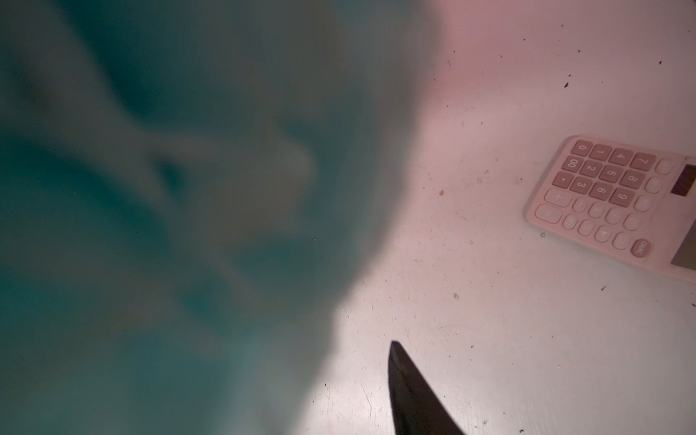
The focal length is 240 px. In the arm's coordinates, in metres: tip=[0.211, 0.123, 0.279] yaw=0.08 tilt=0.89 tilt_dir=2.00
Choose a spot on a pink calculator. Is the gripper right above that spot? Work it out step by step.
Pink calculator: at (618, 203)
Going straight down, the gripper lands at: (414, 326)
Gap right in the image ≈ 0.225 m
Gap up in the image ≈ 0.121 m
Image right, in the arm's axes = (cos(yaw), sin(yaw)) = (cos(0.08), sin(0.08)) = (0.997, 0.080)
Image up, in the arm's axes = (-sin(yaw), cos(yaw)) = (-0.080, 0.997)
Move = gap right × image right + gap up × image up = 0.225 × (0.997, 0.080) + 0.121 × (-0.080, 0.997) = (0.215, 0.139) m
Target = tip + move = (0.211, 0.123) + (0.215, 0.139) = (0.426, 0.262) m
Distance to move = √(0.215² + 0.139²) = 0.256 m
Lined up (within 0.02 m)? 0.256 ≥ 0.02, so no
